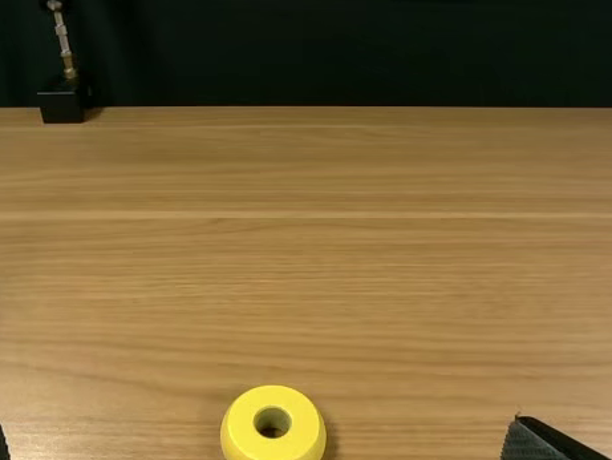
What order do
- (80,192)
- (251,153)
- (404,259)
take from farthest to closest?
(251,153)
(80,192)
(404,259)

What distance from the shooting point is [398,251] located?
1.262 feet

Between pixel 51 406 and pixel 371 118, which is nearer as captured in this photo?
pixel 51 406

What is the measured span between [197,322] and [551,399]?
203 mm

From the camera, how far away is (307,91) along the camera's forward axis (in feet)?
2.321

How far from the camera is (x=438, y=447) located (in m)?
0.253

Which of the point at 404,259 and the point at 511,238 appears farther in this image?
the point at 511,238

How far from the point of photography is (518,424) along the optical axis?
0.092 m

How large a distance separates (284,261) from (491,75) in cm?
47.2

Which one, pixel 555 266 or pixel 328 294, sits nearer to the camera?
pixel 328 294

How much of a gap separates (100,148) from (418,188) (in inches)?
12.19

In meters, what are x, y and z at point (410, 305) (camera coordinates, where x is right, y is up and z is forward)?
(0.067, -0.049, 0.338)

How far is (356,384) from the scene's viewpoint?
0.282m

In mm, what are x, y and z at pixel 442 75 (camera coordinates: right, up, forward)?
(175, 200, 699)

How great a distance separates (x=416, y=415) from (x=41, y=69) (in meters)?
0.660

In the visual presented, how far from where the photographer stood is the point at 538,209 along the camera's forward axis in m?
0.445

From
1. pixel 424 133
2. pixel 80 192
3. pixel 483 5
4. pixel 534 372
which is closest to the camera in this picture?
pixel 534 372

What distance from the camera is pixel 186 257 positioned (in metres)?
0.367

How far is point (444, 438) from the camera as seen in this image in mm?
258

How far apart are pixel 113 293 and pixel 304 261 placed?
0.134 metres

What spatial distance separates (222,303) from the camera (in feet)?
1.078

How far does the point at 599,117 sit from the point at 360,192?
1.095 feet

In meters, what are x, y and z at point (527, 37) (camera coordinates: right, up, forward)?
(0.271, 0.236, 0.676)
